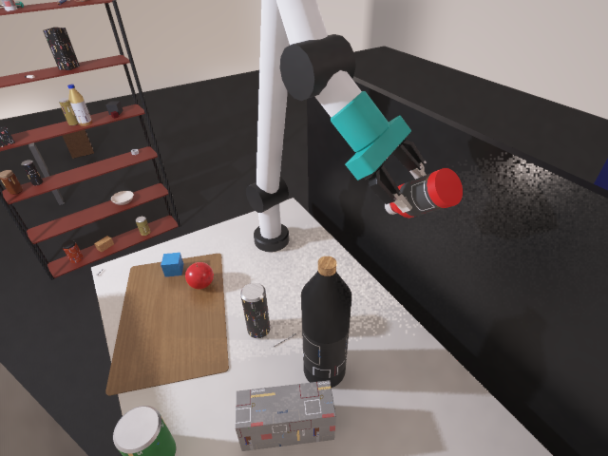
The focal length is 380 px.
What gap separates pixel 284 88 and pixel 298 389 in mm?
577

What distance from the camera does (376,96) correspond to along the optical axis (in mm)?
852

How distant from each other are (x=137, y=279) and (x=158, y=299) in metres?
0.103

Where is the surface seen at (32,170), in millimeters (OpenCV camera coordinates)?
(-1446, -306, 2031)

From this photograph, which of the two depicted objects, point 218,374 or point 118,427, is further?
point 218,374

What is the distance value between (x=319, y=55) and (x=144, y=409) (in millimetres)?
620

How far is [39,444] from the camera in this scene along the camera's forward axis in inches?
44.33

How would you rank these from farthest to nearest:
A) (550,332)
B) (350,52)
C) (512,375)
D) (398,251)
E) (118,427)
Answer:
(398,251)
(512,375)
(550,332)
(118,427)
(350,52)

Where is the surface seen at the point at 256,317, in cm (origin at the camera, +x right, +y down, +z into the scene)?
(-10.0, 19.1, 81.1)

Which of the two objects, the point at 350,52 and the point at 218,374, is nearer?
the point at 350,52

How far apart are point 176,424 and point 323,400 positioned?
0.291 m

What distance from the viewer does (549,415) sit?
72.7cm

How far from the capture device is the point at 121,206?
2390 mm

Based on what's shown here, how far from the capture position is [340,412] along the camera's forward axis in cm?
72.9

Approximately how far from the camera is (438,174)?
1.853 feet

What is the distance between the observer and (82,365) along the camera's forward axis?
6.068 ft

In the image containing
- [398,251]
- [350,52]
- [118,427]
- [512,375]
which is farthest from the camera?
[398,251]

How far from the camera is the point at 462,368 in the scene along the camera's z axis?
0.796 metres

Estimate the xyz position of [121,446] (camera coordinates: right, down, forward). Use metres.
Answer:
(-0.281, 0.337, 0.586)

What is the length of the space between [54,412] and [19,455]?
31.41 inches

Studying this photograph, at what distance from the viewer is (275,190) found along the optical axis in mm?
980

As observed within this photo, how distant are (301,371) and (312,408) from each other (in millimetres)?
153
